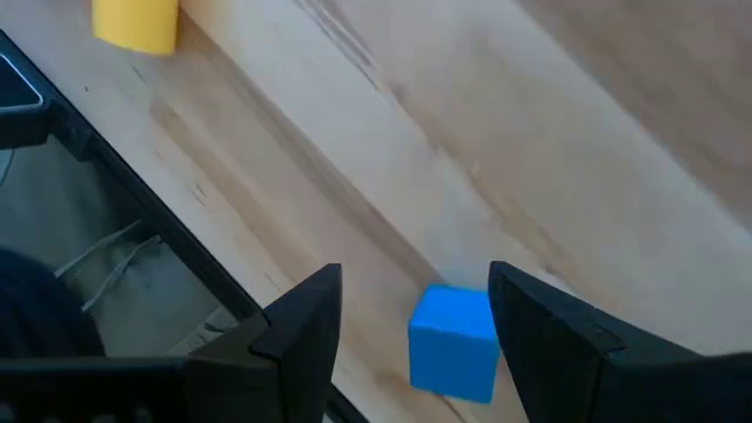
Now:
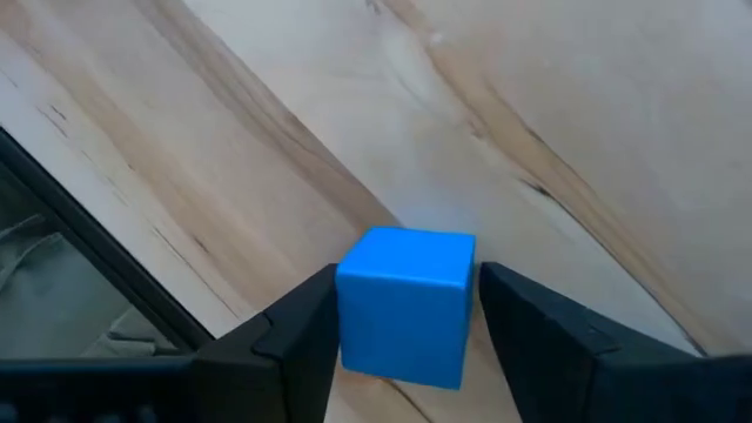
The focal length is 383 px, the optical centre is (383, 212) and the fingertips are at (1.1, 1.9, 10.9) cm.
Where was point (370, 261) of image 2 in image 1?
[430, 314]
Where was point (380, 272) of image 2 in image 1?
[440, 325]
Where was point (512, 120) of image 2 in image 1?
[527, 222]
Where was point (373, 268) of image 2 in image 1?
[435, 323]
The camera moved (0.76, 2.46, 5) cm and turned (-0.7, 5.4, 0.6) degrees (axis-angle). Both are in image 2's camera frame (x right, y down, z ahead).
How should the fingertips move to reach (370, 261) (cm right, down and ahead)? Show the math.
Match in image 1: (430, 314)
Lens distortion: small
With the camera's turn undone = (430, 314) rotated by (0.7, -5.4, -0.6) degrees = (395, 308)
Disparity in y = 308 - 261 = 47 px
Pixels from centre = 308 - 212 = 96 px
Depth = (focal length * move down - pixels from centre * move ahead) / disparity = (383 * 2.46 - 96 * 5) / 47 = (942.18 - 480) / 47 = 462.18 / 47 = 9.8 cm
Right of the camera = (x - centre x) * depth / focal length = (370 - 383) * 9.8 / 383 = -0.3 cm
Down from the camera = (y - centre y) * depth / focal length = (261 - 212) * 9.8 / 383 = 1.3 cm
Offset = (right, down, depth) - fingertips = (-0.3, 1.3, 9.8) - (1.1, 1.9, 10.9) = (-1.4, -0.6, -1.1) cm
Would the fingertips close on that exact spot? yes
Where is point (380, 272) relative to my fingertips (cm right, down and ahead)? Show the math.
Match in image 1: (440, 325)
Lens distortion: small
With the camera's turn undone = (440, 325) rotated by (0.7, -5.4, -0.6) degrees = (405, 318)
Disparity in y = 318 - 272 = 46 px
Pixels from centre = 318 - 212 = 106 px
Depth = (focal length * move down - pixels from centre * move ahead) / disparity = (383 * 2.46 - 106 * 5) / 46 = (942.18 - 530) / 46 = 412.18 / 46 = 9.0 cm
Right of the camera = (x - centre x) * depth / focal length = (380 - 383) * 9.0 / 383 = -0.1 cm
Down from the camera = (y - centre y) * depth / focal length = (272 - 212) * 9.0 / 383 = 1.4 cm
Offset = (right, down, depth) - fingertips = (-0.1, 1.4, 9.0) - (1.1, 1.9, 10.9) = (-1.2, -0.5, -1.9) cm
Would the fingertips close on that exact spot? maybe
